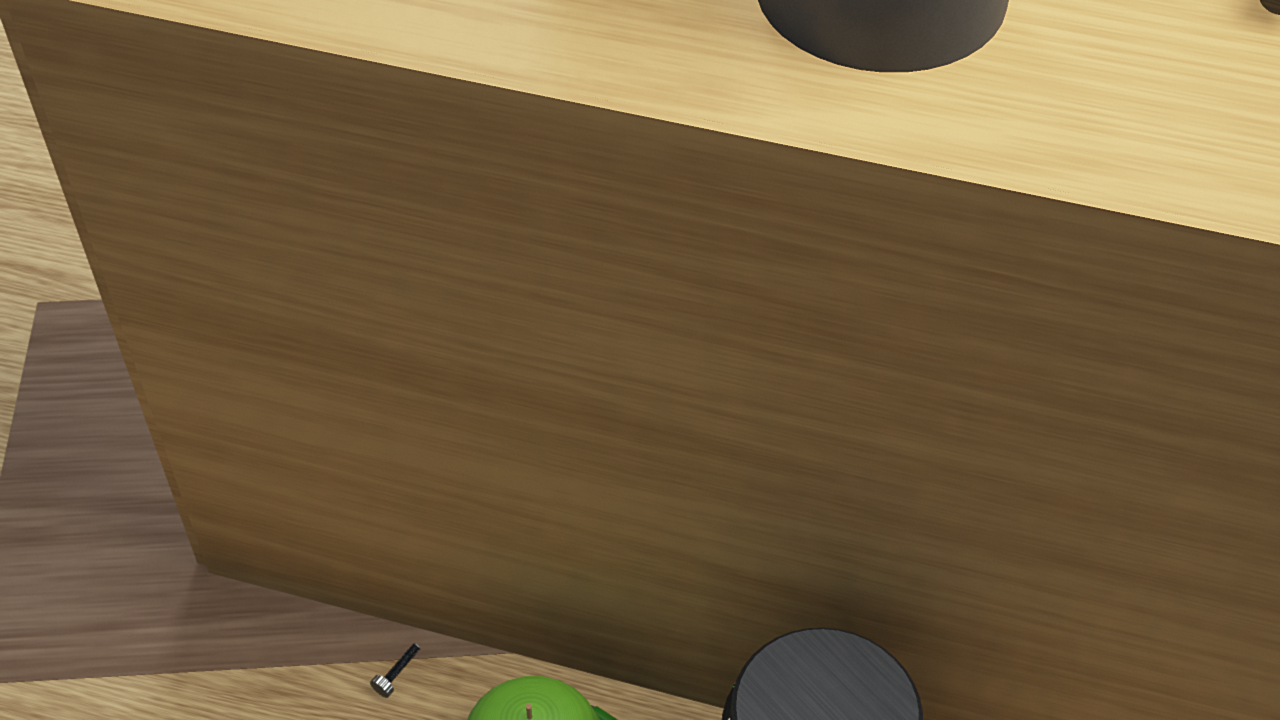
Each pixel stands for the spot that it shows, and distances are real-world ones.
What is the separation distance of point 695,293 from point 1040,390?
126 millimetres

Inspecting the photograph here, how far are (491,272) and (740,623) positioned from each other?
22.9cm

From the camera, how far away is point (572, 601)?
2.610ft

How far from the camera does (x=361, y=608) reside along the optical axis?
86.2 centimetres

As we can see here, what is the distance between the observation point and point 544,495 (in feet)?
2.408

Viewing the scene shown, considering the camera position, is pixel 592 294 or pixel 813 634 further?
pixel 813 634

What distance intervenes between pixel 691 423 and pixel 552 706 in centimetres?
17.7

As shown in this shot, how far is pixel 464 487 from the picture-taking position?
748 mm

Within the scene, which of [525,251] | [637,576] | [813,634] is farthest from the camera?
[637,576]

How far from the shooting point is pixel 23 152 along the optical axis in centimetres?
108.4

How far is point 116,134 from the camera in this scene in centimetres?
63.2

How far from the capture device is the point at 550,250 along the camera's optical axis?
2.005 feet

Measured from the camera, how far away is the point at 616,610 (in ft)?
2.592

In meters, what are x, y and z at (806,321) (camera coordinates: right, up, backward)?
(0.059, 0.014, -0.600)

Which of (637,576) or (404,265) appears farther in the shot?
(637,576)

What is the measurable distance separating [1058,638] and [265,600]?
1.326 feet

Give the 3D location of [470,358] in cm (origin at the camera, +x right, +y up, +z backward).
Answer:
(-6.8, 0.1, -67.4)

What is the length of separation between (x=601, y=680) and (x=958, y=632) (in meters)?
0.201

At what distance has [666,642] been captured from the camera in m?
0.799

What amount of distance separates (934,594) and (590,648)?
19.4 cm

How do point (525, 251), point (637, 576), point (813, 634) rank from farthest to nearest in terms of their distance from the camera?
point (637, 576)
point (813, 634)
point (525, 251)

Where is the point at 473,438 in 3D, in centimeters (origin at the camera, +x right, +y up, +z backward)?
(-7.1, -3.3, -71.7)
